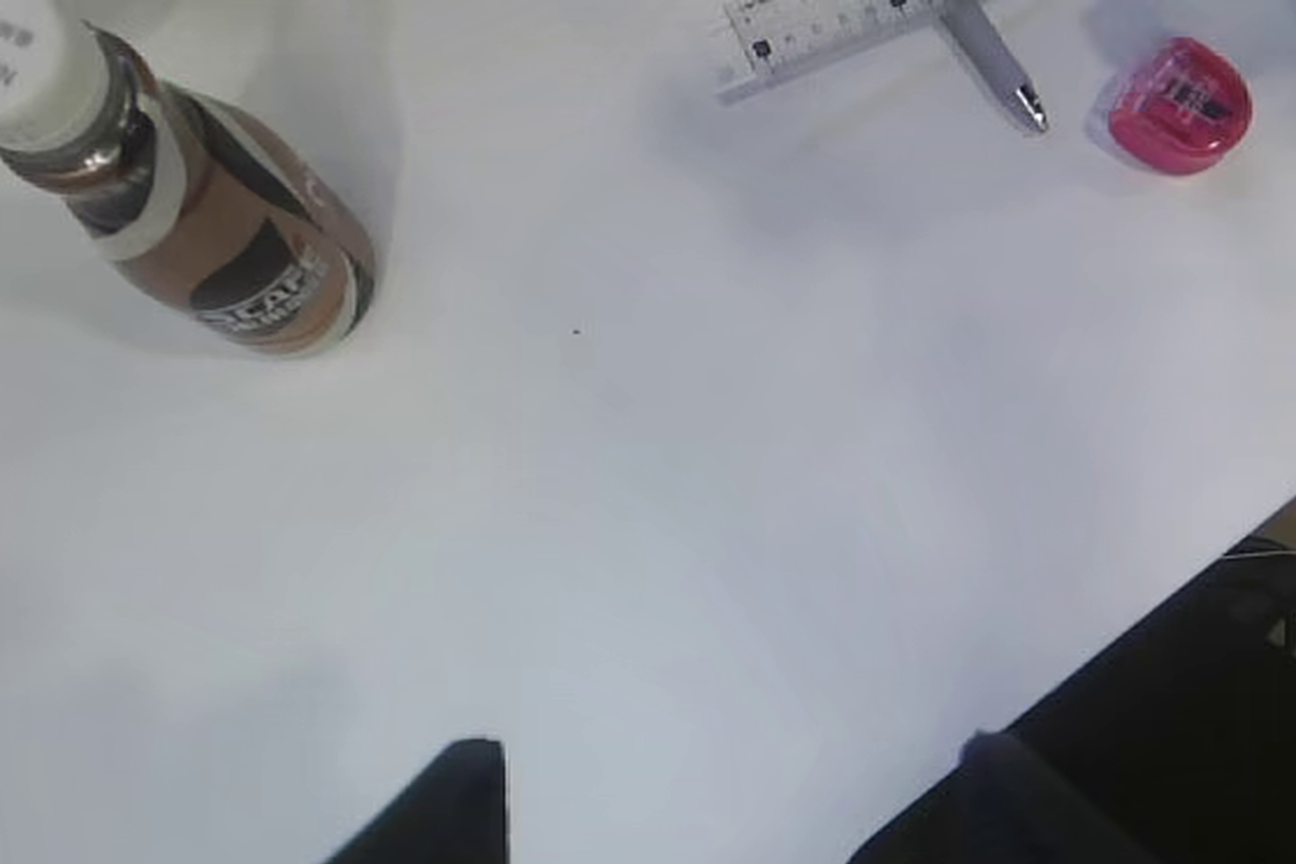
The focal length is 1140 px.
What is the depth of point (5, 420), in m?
0.39
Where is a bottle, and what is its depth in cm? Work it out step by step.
Pixel: (188, 195)
Opposite edges: (105, 258), (200, 96)
Apparent size = √((200 - 105)² + (258 - 96)²) = 188 px
Real size ≈ 4.7 cm
Depth = focal length · real size / apparent size = 1140 · 4.7 / 188 = 28.5 cm
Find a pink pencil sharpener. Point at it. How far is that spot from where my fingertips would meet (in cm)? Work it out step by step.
Where the fingertips would meet: at (730, 818), depth ≈ 12.0 cm
Pink pencil sharpener: at (1183, 110), depth ≈ 37.6 cm
Ahead = object depth - fingertip depth = 37.6 - 12.0 = 25.6 cm
Right of the fingertips ≈ 15.3 cm
Down from the fingertips ≈ -16.5 cm
Straight-line distance = √(ahead² + right² + down²) = √(25.6² + 15.3² + (-16.5)²) = 34.1 cm
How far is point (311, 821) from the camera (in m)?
0.38
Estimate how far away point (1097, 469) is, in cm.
38.5
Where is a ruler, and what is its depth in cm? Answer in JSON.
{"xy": [777, 40], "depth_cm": 39.7}
